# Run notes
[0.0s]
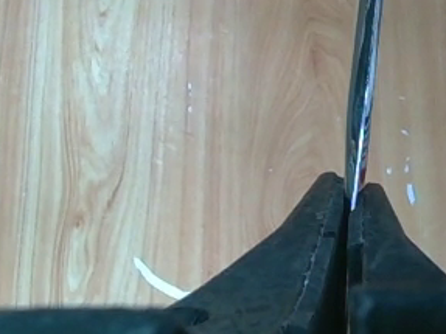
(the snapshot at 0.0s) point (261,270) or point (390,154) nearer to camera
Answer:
point (261,270)
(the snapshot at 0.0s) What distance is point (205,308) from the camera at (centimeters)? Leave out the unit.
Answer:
8.1
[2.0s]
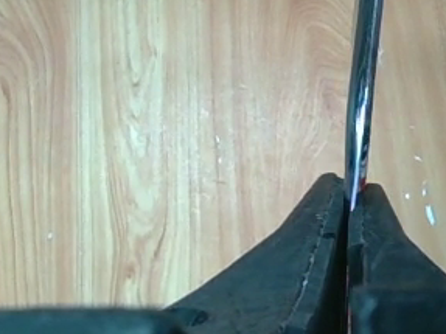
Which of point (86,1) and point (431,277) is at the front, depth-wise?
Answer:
point (431,277)
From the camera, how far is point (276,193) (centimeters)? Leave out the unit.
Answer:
31.1
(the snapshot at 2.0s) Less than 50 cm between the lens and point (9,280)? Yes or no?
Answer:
Yes
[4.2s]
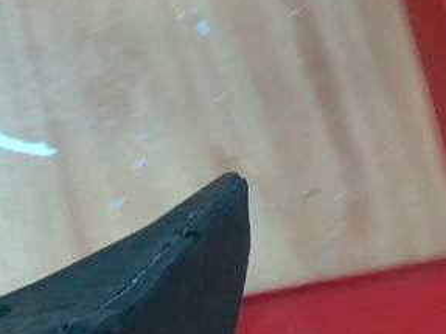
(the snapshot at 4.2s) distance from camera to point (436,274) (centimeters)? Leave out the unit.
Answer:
35.8
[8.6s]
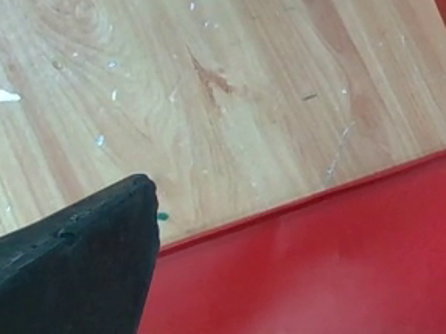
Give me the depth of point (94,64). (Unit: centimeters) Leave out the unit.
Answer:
32.0
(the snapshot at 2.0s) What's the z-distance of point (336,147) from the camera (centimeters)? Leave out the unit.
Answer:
30.8
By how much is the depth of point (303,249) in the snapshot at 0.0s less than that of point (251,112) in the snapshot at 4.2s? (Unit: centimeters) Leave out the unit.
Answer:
26.0
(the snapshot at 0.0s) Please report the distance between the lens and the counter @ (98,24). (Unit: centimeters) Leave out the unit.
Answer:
30.1
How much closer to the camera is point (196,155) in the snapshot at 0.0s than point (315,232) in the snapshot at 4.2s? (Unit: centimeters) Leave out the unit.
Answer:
6.7
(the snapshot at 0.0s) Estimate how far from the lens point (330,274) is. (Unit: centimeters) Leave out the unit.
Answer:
9.0
